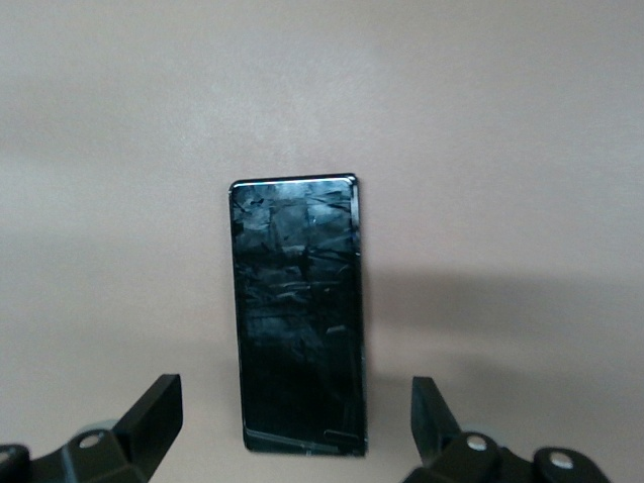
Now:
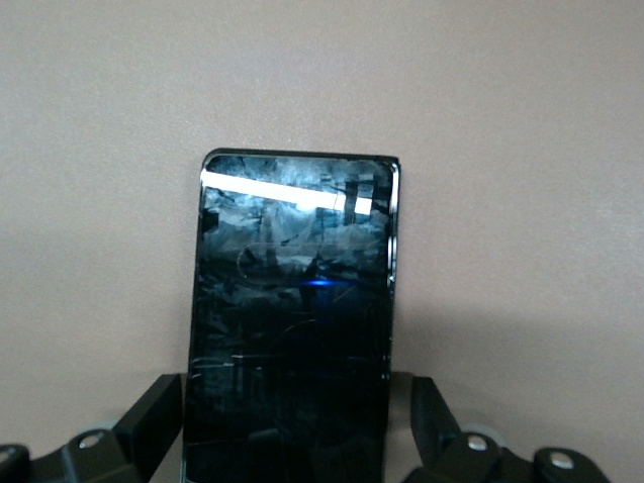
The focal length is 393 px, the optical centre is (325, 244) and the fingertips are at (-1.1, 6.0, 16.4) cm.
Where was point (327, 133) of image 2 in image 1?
[307, 157]
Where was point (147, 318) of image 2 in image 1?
[207, 293]
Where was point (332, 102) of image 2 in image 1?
[308, 135]
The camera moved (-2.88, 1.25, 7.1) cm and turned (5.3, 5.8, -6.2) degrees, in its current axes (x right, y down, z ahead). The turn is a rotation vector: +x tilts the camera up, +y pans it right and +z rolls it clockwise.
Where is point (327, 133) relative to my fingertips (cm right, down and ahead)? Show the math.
In image 1: (307, 157)
Lens distortion: small
With the camera's turn undone = (307, 157) rotated by (-5.3, -5.8, 6.2) degrees = (275, 190)
Disparity in y = 190 − 133 = 57 px
Pixels from centre = 190 − 244 = -54 px
Depth = (focal length × move down − pixels from centre × move ahead) / disparity = (393 × 1.25 − (-54) × 7.1) / 57 = (491.25 − (-383.4)) / 57 = 874.65 / 57 = 15.3 cm
Right of the camera = (x − centre x) × depth / focal length = (327 − 325) × 15.3 / 393 = 0.1 cm
Down from the camera = (y − centre y) × depth / focal length = (133 − 244) × 15.3 / 393 = -4.3 cm
Offset = (right, down, depth) − fingertips = (0.1, -4.3, 15.3) − (-1.1, 6.0, 16.4) = (1.2, -10.3, -1.1) cm
Is that point where the fingertips would close? no
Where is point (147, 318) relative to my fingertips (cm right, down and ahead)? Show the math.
In image 1: (207, 293)
Lens distortion: small
With the camera's turn undone = (207, 293) rotated by (-5.3, -5.8, 6.2) degrees = (153, 317)
Disparity in x = 153 − 147 = 6 px, too small to triangulate
Estimated depth ≈ 15.0 cm
Right of the camera = (x − centre x) × depth / focal length = (147 − 325) × 15.0 / 393 = -6.8 cm
Down from the camera = (y − centre y) × depth / focal length = (318 − 244) × 15.0 / 393 = 2.8 cm
Offset = (right, down, depth) − fingertips = (-6.8, 2.8, 15.0) − (-1.1, 6.0, 16.4) = (-5.7, -3.2, -1.4) cm
Is that point where the fingertips would close? no
